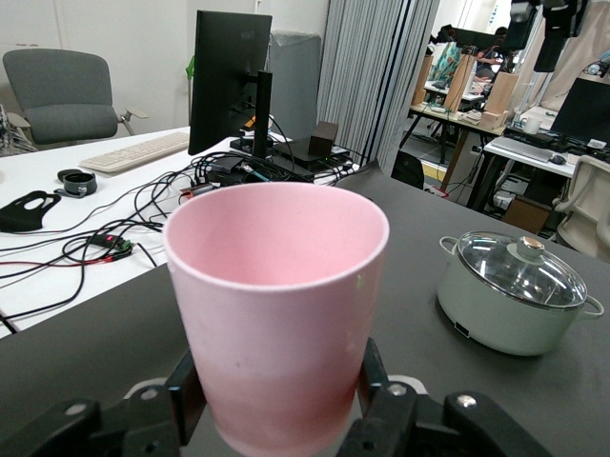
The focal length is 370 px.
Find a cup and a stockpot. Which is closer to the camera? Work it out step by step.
Cup: at (276, 262), depth: about 15.0 cm
Stockpot: at (509, 294), depth: about 62.0 cm
Comparison: 15.0 < 62.0
Answer: cup
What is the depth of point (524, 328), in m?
0.635
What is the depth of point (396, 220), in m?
1.086
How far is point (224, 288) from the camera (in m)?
0.085
